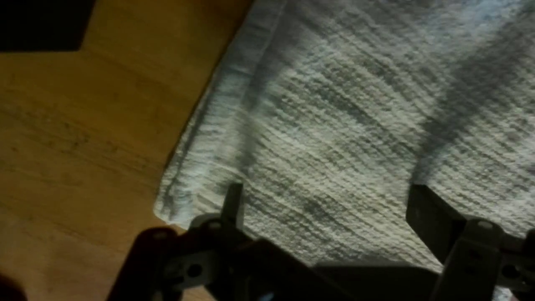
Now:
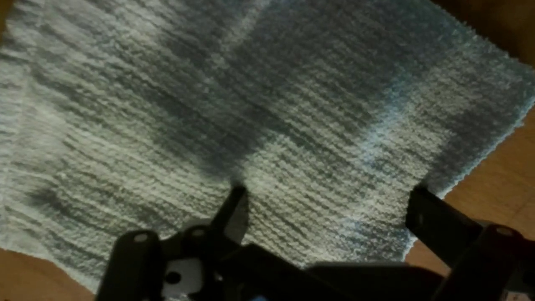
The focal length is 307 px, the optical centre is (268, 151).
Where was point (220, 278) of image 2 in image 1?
on the gripper
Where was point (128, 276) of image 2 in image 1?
on the gripper
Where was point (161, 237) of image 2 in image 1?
on the gripper
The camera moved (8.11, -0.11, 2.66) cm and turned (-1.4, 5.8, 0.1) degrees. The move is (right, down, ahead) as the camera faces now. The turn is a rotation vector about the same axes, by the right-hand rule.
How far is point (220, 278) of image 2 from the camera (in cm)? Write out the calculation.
In image 1: it moves with the camera, so can't triangulate
Estimated depth ~ 11.4 cm
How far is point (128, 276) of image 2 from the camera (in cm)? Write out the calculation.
In image 1: it moves with the camera, so can't triangulate
Estimated depth ~ 8.8 cm
